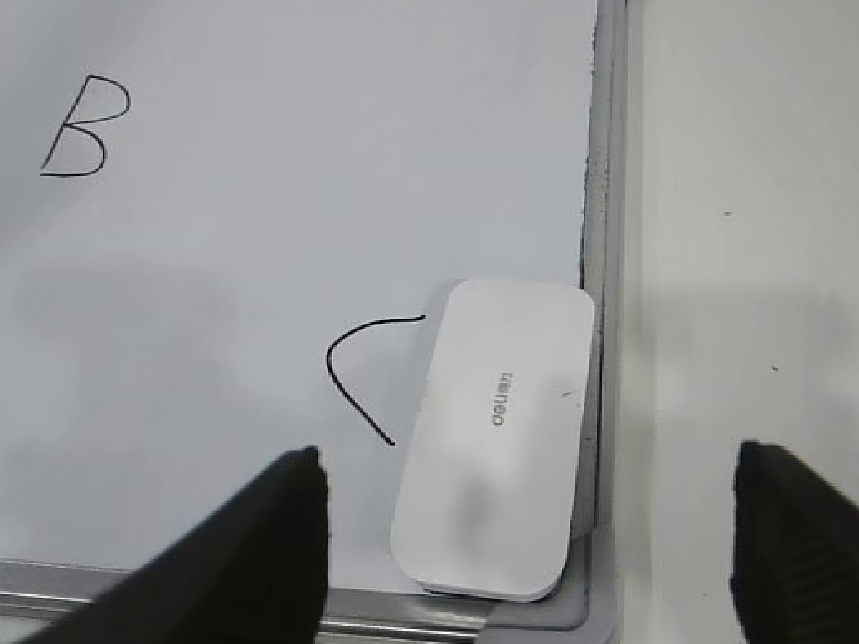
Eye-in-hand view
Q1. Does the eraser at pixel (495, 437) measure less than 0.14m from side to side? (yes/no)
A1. yes

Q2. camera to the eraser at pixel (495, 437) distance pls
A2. Around 300mm.

